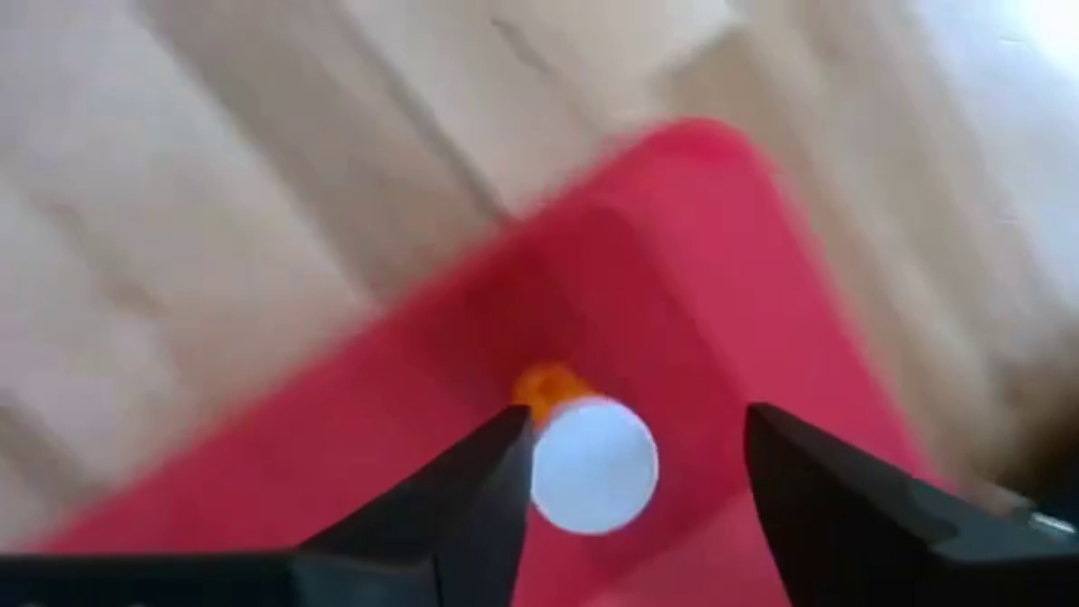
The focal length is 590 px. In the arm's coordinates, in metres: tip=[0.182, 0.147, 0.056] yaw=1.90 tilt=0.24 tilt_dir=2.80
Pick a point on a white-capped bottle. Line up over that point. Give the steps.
White-capped bottle: at (592, 464)
Where the gripper would land: (648, 425)
Gap right in the image ≈ -0.011 m
Gap up in the image ≈ -0.006 m
Image right, in the arm's axes = (cos(yaw), sin(yaw)) = (cos(1.90), sin(1.90)) = (-0.323, 0.946)
Image up, in the arm's axes = (-sin(yaw), cos(yaw)) = (-0.946, -0.323)
Move = gap right · image right + gap up · image up = -0.011 · (-0.323, 0.946) + (-0.006) · (-0.946, -0.323) = (0.009, -0.008) m
Goal = tip + move = (0.182, 0.147) + (0.009, -0.008) = (0.191, 0.139) m
Length of the move = √(0.009² + (-0.008)²) = 0.012 m
Lined up already (within 0.02 m)? 0.012 < 0.02, so yes
